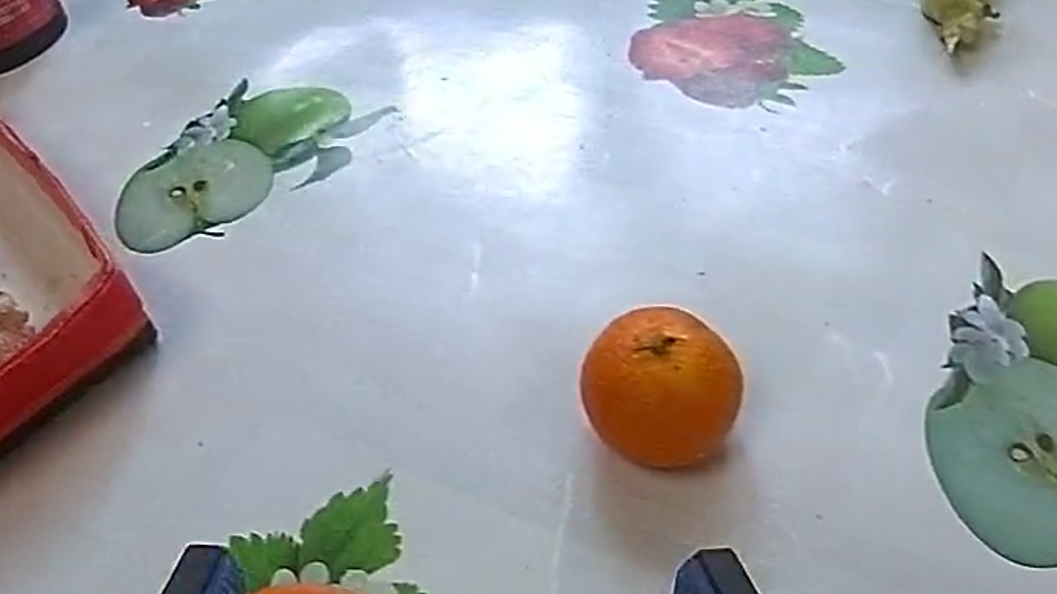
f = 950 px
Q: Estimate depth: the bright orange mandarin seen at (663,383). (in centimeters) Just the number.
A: 19.2
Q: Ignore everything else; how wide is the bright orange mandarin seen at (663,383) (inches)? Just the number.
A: 1.4
